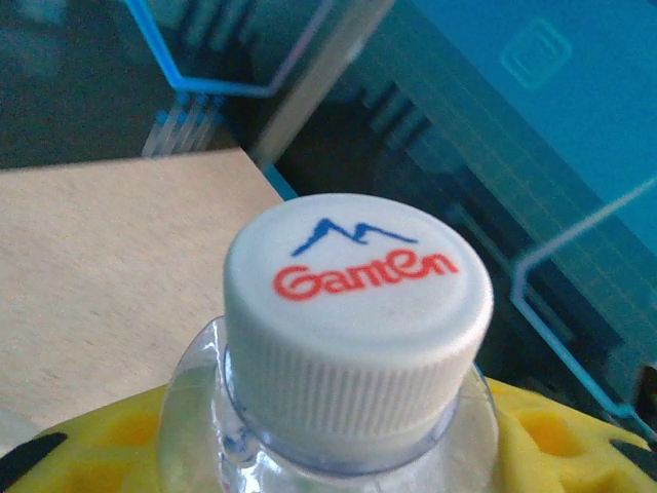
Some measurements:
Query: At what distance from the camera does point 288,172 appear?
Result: Point 288,172 is at a depth of 87.2 cm.
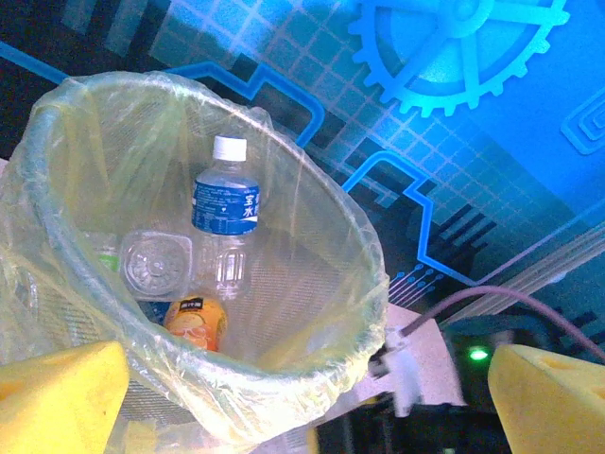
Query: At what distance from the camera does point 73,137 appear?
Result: Point 73,137 is at a depth of 22.9 cm.
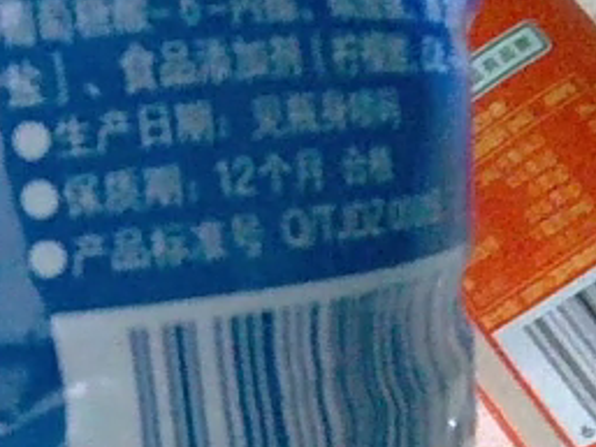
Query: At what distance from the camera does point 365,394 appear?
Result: Point 365,394 is at a depth of 6.2 cm.
